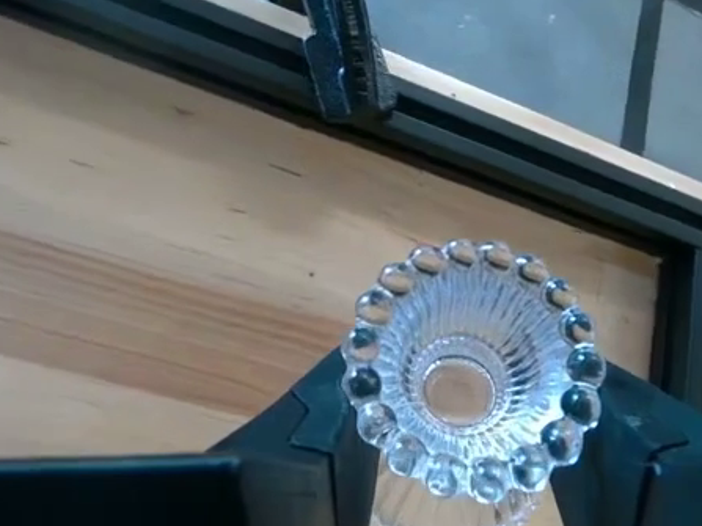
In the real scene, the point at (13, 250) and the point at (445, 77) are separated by 149 mm, point to point.
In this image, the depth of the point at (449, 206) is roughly 177 mm.
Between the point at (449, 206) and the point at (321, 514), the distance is 135 mm.
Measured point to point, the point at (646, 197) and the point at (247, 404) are 156 mm apart.
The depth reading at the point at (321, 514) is 56 mm.
